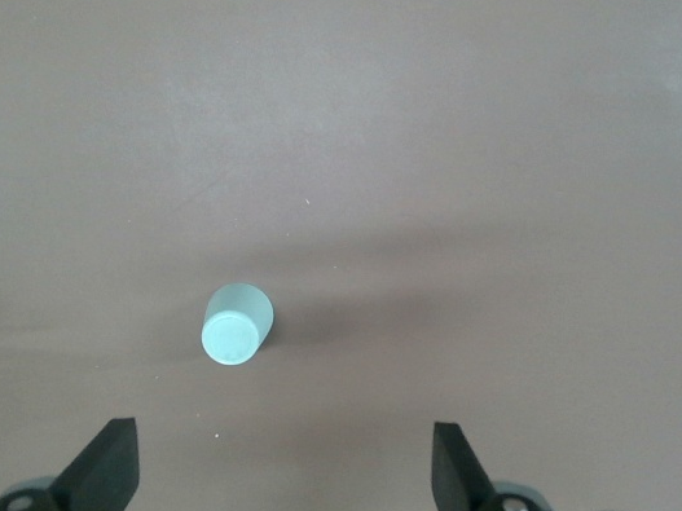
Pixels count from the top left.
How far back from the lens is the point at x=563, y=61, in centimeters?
54.5
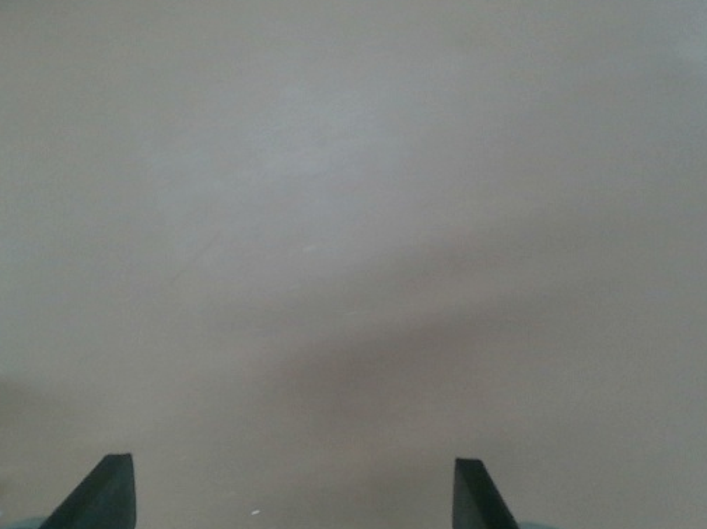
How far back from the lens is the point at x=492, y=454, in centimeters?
58.8
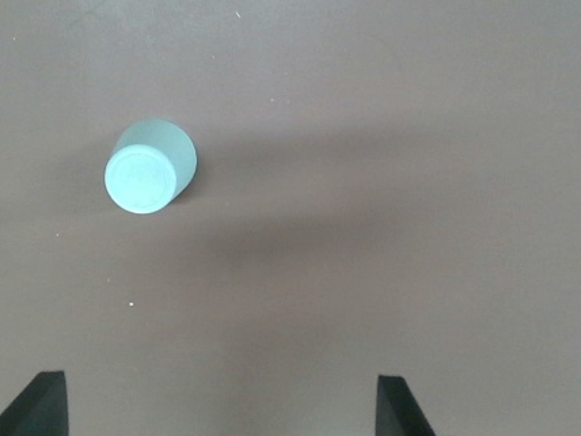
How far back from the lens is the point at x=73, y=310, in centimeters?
52.6
